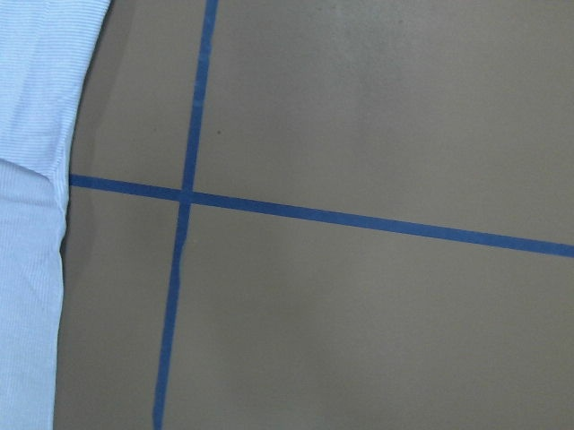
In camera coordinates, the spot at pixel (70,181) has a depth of 35.5 cm.
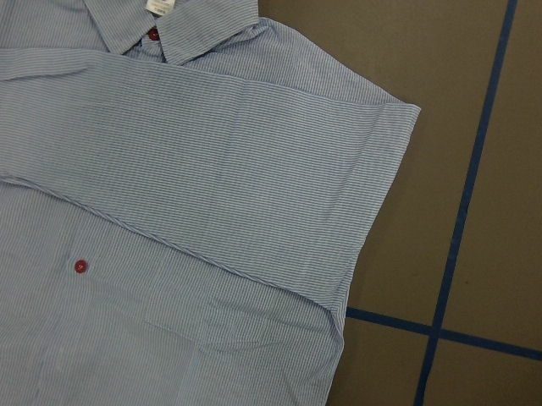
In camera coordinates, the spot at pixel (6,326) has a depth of 36.9 cm.
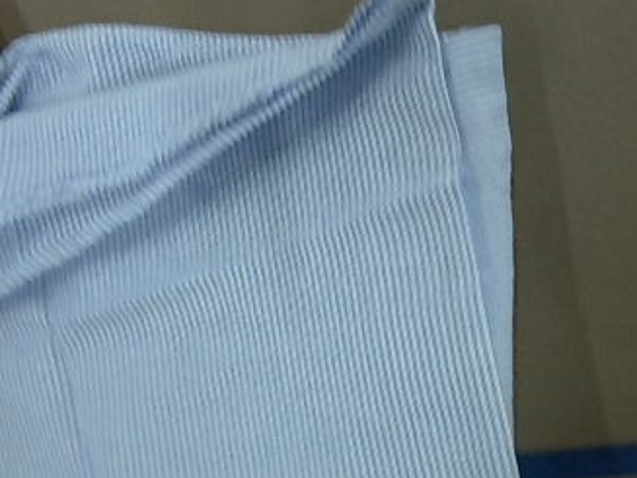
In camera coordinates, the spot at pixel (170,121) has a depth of 31.8 cm.
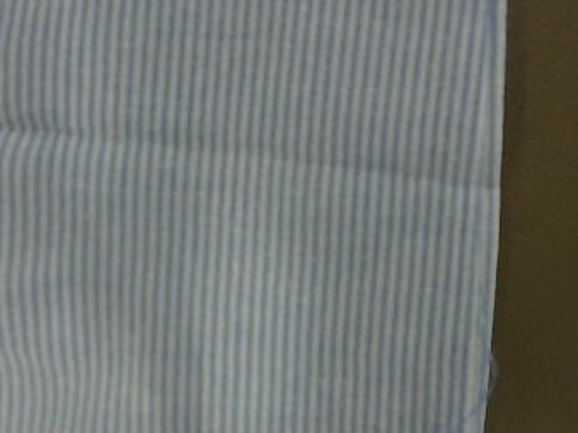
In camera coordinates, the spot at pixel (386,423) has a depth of 17.2 cm.
